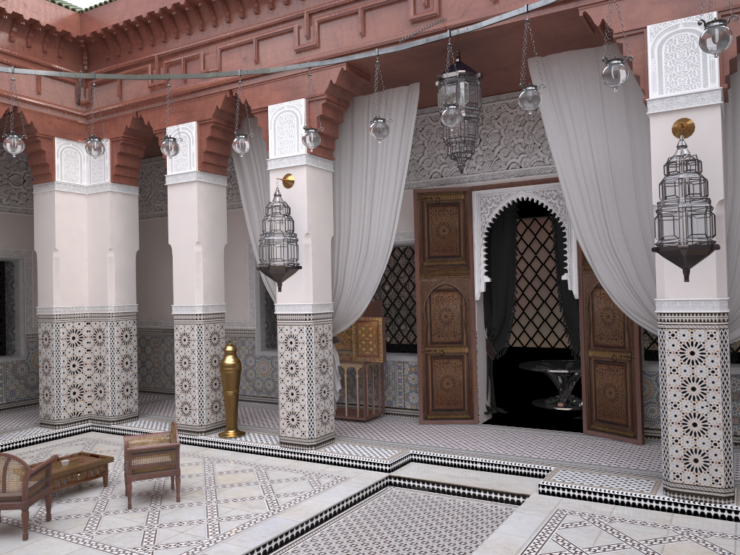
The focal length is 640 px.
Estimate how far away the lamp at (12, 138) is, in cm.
264.0
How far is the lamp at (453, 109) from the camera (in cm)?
237.3
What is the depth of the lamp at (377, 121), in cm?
254.1
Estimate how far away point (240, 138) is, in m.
2.696
